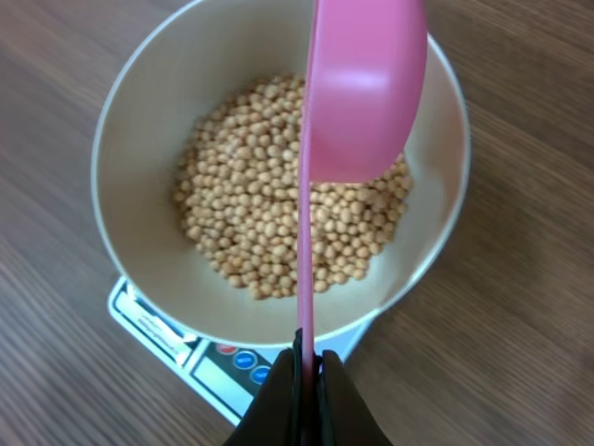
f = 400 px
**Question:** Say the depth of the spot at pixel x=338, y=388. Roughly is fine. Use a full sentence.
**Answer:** Measured from the camera, the spot at pixel x=338, y=388 is 7 cm away.

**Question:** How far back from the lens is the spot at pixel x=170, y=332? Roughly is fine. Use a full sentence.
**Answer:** Seen from the camera, the spot at pixel x=170, y=332 lies at a depth of 26 cm.

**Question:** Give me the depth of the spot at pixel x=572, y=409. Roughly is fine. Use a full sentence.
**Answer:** From the lens, the spot at pixel x=572, y=409 is about 22 cm away.

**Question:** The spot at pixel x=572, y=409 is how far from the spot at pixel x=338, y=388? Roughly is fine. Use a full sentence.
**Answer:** The 3D distance between the spot at pixel x=338, y=388 and the spot at pixel x=572, y=409 comes to 22 cm.

